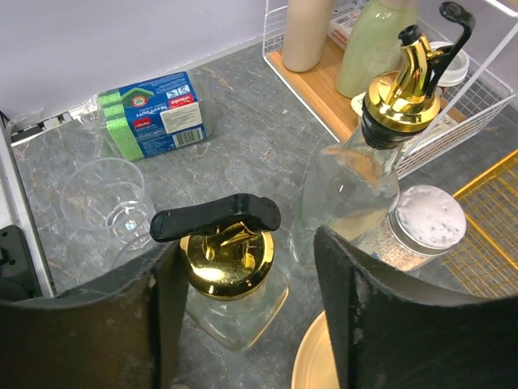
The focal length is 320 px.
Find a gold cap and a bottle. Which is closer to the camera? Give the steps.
Gold cap: pixel (227, 265), depth ~ 11.1 cm
Bottle: pixel (308, 16), depth ~ 42.5 cm
Depths: 11.1 < 42.5
Answer: gold cap
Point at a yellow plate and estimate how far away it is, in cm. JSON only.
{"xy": [313, 369], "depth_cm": 31.9}
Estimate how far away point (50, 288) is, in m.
0.35
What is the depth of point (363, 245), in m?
0.32
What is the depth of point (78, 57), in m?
0.48
